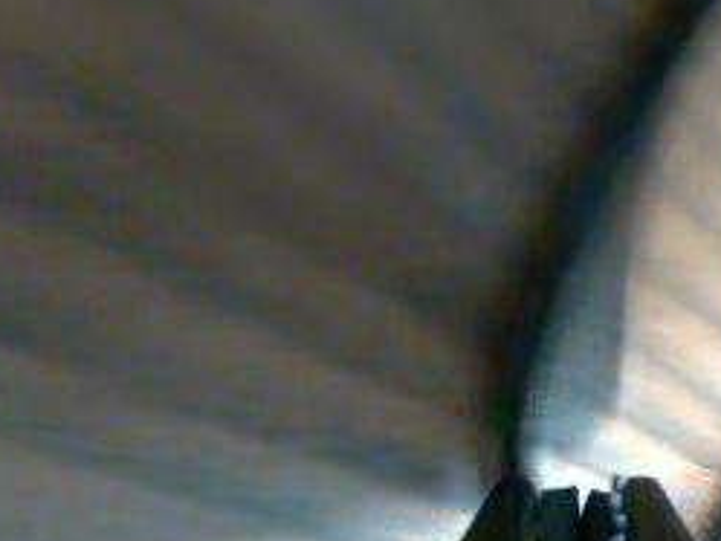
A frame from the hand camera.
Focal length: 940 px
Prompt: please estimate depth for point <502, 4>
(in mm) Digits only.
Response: 68

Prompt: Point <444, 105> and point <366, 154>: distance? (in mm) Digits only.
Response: 7

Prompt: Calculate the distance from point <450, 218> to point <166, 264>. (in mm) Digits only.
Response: 22

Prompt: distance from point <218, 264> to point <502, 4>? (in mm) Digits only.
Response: 28

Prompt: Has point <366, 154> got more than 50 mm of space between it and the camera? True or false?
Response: true

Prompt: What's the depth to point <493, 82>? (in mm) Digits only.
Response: 72

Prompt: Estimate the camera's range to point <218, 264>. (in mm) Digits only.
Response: 70

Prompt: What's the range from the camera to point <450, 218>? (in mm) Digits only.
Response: 77

